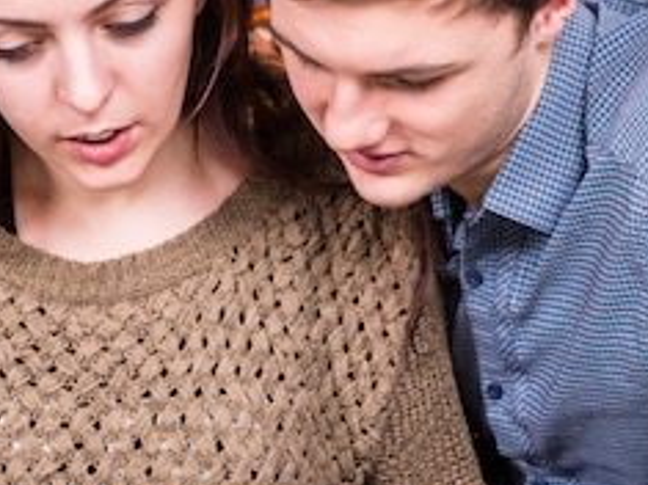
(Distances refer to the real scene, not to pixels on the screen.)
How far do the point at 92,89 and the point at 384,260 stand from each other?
0.29 metres

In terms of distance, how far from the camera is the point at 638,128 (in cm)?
128

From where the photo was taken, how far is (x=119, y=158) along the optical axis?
1387 millimetres

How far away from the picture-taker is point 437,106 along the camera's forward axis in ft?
4.13

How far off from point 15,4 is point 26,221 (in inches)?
10.2

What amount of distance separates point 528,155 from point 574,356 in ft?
0.43

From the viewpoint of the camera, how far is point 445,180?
1.32 m

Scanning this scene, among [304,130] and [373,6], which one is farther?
[304,130]

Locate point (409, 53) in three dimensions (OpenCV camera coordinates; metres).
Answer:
(0.05, -0.11, 1.22)

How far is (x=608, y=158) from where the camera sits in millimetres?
1306

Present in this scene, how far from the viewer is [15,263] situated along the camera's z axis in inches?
59.0

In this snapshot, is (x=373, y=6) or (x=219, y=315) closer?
(x=373, y=6)

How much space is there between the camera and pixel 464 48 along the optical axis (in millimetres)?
1243

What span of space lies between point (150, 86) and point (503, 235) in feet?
0.84

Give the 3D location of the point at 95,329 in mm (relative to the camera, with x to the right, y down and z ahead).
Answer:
(-160, 61, 1467)

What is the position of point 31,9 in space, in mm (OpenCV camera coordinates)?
(-186, -148, 1323)

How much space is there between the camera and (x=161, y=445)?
4.74 ft

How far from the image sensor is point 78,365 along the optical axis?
1.46 meters

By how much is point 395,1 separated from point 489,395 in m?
0.36

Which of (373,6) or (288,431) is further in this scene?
(288,431)

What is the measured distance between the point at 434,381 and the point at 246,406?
15 centimetres
